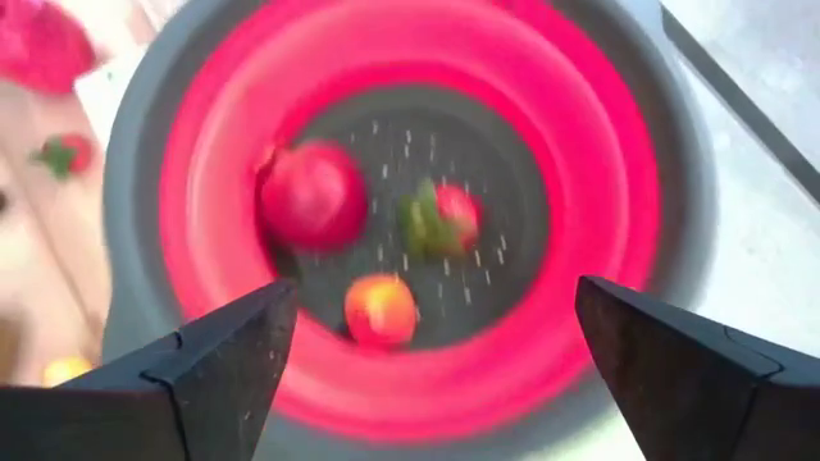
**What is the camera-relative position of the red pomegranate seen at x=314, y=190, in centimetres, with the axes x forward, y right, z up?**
(17.9, -4.0, 1.6)

